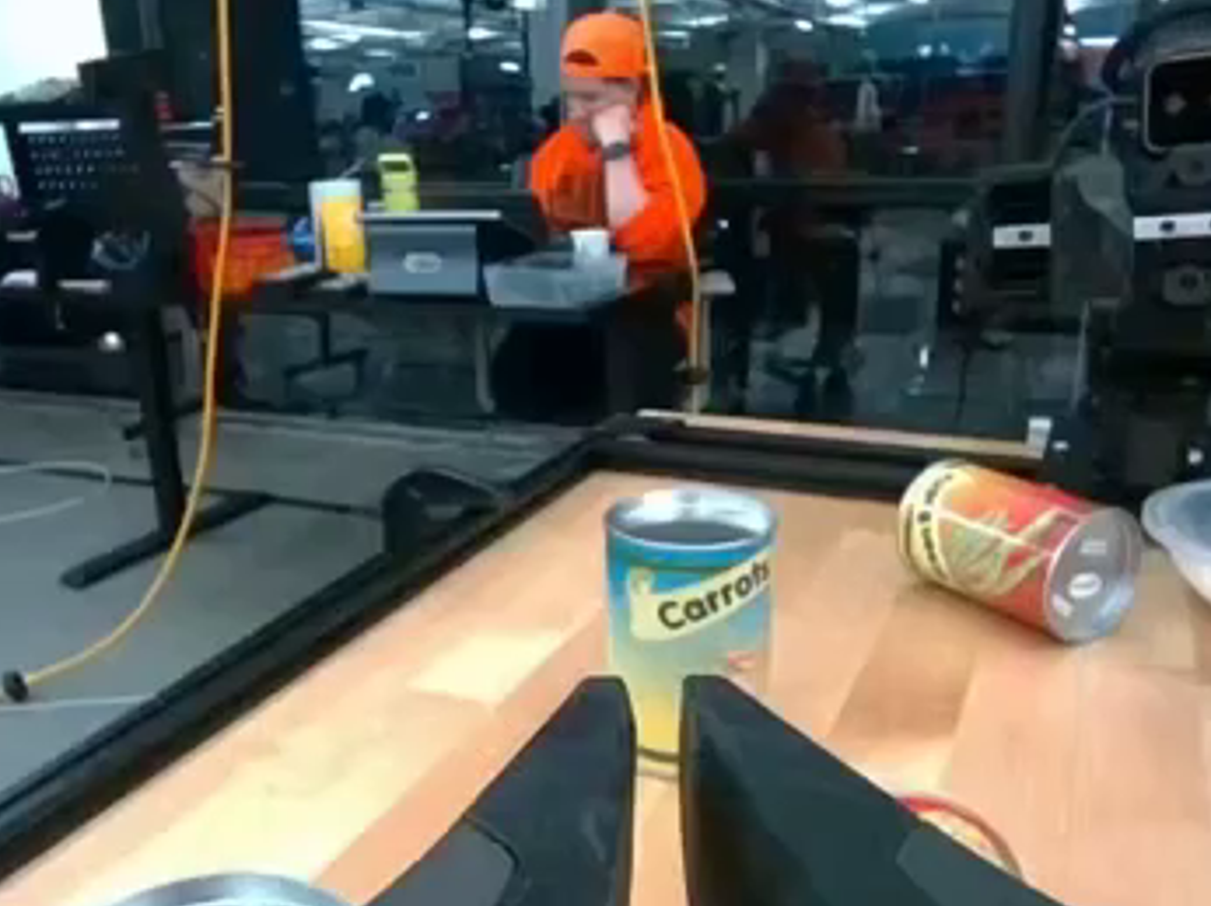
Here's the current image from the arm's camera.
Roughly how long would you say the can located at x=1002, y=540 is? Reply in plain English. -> That's around 12 centimeters.
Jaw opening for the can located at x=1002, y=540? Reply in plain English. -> Approximately 6 centimeters.
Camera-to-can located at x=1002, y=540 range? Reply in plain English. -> The can located at x=1002, y=540 sits about 56 centimeters away.
